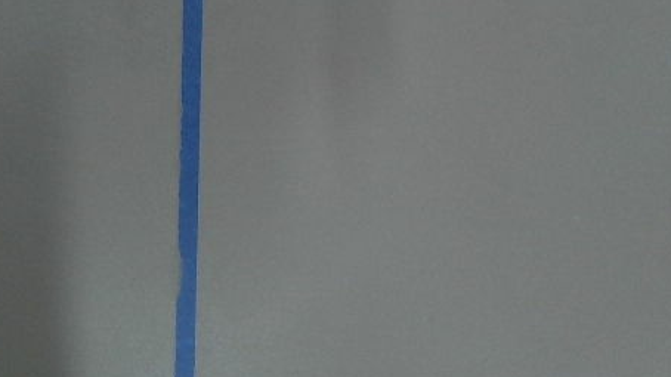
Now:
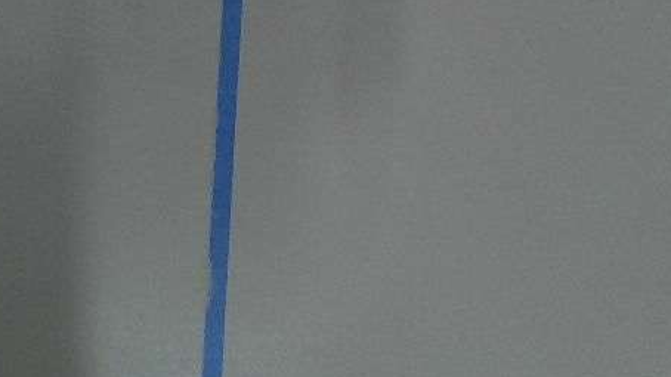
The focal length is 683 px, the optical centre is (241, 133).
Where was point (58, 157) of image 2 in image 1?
[24, 152]
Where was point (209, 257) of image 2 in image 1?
[178, 247]
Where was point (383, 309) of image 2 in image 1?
[353, 292]
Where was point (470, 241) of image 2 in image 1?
[437, 222]
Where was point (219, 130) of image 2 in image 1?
[184, 120]
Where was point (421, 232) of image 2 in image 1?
[389, 215]
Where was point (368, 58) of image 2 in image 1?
[330, 44]
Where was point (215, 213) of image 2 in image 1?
[182, 203]
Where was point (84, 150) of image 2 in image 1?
[50, 144]
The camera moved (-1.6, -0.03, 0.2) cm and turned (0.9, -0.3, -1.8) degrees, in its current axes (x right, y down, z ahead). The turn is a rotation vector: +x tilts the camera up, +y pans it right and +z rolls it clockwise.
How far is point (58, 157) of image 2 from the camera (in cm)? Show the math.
In image 1: (24, 152)
Lens distortion: small
Without the rotation = (24, 152) rotated by (-0.9, 0.3, 1.8) degrees = (27, 156)
Parallax in x = 27 - 58 = -31 px
Pixels from centre = 27 - 241 = -214 px
Depth = (focal length · move right - pixels from centre · move ahead) / parallax = (683 · (-1.6) - (-214) · 0.2) / (-31) = (-1092.8 - (-42.8)) / (-31) = -1050 / (-31) = 33.9 cm
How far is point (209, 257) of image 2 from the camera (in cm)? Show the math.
In image 1: (178, 247)
Lens distortion: small
Without the rotation = (178, 247) rotated by (-0.9, 0.3, 1.8) degrees = (178, 256)
Parallax in x = 178 - 209 = -31 px
Pixels from centre = 178 - 241 = -63 px
Depth = (focal length · move right - pixels from centre · move ahead) / parallax = (683 · (-1.6) - (-63) · 0.2) / (-31) = (-1092.8 - (-12.6)) / (-31) = -1080.2 / (-31) = 34.8 cm
